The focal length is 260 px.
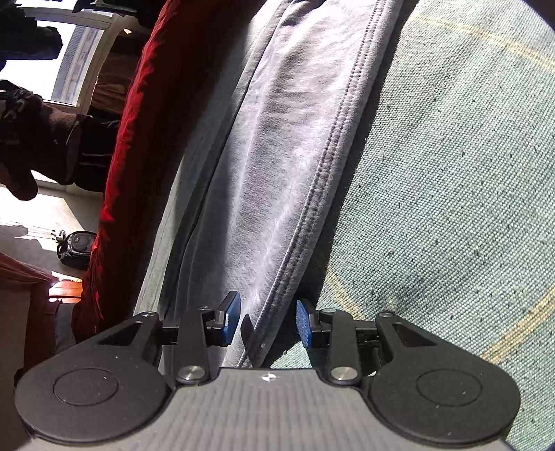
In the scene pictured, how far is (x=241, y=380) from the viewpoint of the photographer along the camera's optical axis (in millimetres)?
54

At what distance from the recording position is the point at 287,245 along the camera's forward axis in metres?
0.141

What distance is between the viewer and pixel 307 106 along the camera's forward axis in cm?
15.3

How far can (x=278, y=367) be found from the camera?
0.473 feet

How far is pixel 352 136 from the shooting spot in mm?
120

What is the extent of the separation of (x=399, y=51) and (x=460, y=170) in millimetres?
80

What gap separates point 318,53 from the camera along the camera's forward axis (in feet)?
0.488

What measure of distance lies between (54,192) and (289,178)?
8.515 feet

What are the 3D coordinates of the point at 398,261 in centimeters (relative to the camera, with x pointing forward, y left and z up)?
(9.8, -5.4, -1.0)

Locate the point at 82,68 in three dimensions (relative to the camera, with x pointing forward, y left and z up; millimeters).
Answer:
(1329, 1507, 1369)

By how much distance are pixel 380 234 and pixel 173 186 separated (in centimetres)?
36.2

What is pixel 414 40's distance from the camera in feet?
0.304

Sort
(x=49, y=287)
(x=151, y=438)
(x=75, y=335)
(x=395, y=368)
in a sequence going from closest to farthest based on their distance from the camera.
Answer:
(x=151, y=438) → (x=395, y=368) → (x=75, y=335) → (x=49, y=287)

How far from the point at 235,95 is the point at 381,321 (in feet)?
0.826

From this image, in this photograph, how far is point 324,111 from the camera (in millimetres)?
139

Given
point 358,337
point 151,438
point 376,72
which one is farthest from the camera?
point 376,72

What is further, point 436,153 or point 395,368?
point 436,153

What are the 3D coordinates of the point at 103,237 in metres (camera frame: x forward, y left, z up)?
(0.573, 0.430, 0.001)

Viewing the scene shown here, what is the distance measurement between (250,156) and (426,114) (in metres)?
0.138

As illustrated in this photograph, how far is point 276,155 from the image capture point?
17.2 centimetres

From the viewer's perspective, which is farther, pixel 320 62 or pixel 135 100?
pixel 135 100

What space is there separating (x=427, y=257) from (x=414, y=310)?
0.022 meters

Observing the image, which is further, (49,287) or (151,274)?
(49,287)
